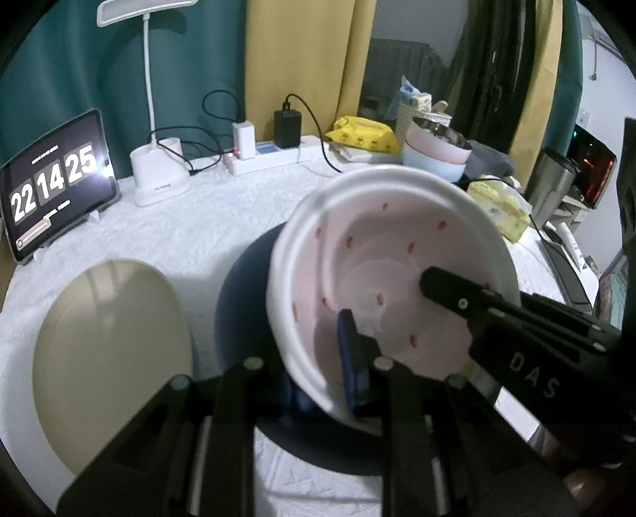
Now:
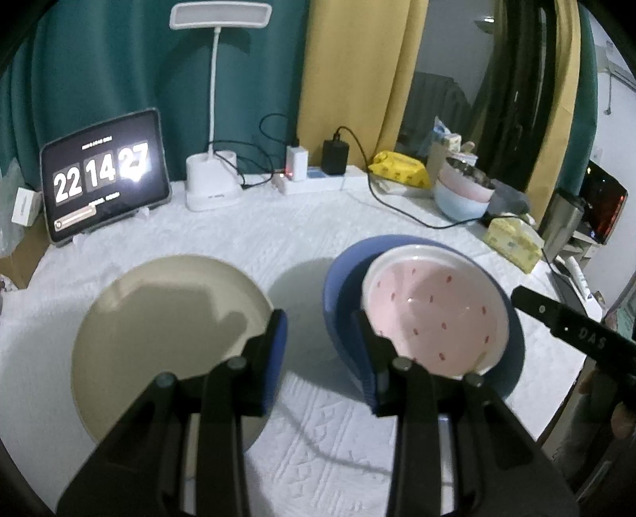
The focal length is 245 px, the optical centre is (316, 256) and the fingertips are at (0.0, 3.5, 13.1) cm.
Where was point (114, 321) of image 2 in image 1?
[62, 337]
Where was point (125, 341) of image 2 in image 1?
[72, 357]
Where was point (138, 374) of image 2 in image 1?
[85, 390]
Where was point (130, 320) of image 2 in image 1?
[72, 335]
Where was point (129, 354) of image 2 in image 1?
[77, 370]
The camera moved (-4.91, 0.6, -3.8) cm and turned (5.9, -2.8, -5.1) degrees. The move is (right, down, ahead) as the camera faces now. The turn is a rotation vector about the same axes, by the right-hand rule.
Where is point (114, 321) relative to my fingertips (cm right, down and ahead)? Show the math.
In image 1: (62, 337)
Lens distortion: too large to triangulate
Depth by eye: about 16.8 cm
Right of the camera: about -19.3 cm
Down from the camera: about 6.2 cm
Offset = (right, down, depth) - fingertips = (-19.3, 6.2, 16.8) - (0.0, 3.5, 13.1) = (-19.3, 2.7, 3.7) cm
Is that point where the fingertips would close? no
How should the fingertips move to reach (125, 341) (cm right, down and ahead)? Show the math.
In image 1: (72, 357)
Lens distortion: too large to triangulate
Depth by eye: about 16.5 cm
Right of the camera: about -17.8 cm
Down from the camera: about 7.9 cm
Offset = (right, down, depth) - fingertips = (-17.8, 7.9, 16.5) - (0.0, 3.5, 13.1) = (-17.8, 4.4, 3.4) cm
Is that point where the fingertips would close? no
